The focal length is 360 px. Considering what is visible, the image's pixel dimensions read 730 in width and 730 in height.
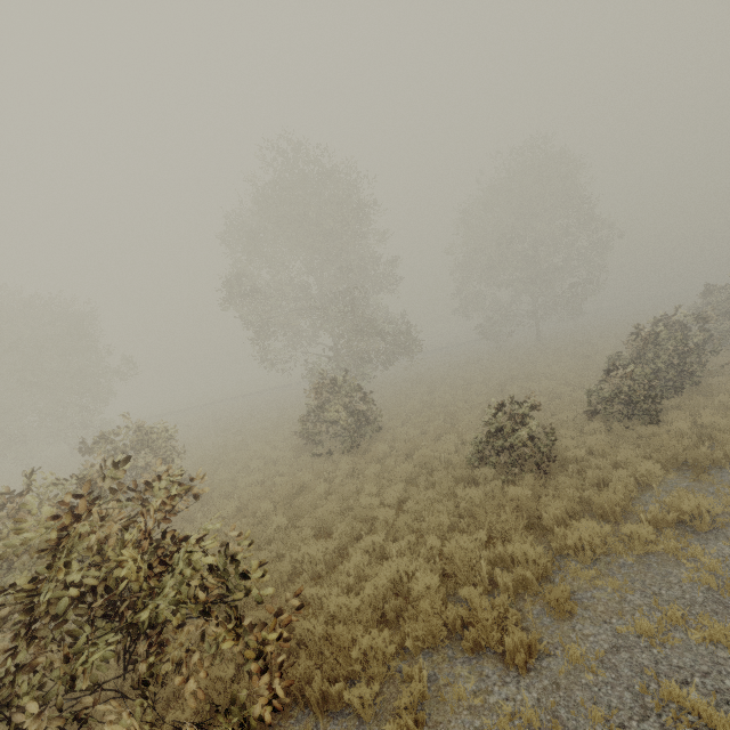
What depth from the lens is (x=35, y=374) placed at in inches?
920

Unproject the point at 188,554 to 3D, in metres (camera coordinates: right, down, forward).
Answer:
(-2.07, 2.23, 4.29)

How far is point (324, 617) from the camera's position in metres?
6.16

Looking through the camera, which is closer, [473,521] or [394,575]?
[394,575]

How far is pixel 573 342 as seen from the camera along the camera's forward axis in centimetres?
3188

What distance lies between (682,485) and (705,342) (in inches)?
439

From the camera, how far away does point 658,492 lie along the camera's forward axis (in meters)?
7.77

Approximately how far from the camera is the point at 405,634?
5477 mm

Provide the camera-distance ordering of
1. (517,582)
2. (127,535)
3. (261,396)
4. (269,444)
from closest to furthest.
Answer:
(127,535) → (517,582) → (269,444) → (261,396)

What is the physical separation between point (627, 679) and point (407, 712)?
265 cm

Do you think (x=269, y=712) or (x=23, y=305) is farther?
(x=23, y=305)

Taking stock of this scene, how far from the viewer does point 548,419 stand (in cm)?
1350

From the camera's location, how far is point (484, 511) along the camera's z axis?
787 centimetres

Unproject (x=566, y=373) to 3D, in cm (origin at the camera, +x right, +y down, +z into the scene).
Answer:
(1108, 47, 2009)

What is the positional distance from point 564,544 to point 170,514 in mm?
6641

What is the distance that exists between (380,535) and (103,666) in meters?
4.97

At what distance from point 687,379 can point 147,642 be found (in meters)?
18.4

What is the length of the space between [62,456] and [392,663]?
32.3 metres

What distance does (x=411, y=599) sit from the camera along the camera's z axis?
251 inches

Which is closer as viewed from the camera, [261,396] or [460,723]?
[460,723]

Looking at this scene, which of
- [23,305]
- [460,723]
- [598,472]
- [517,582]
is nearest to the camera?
[460,723]
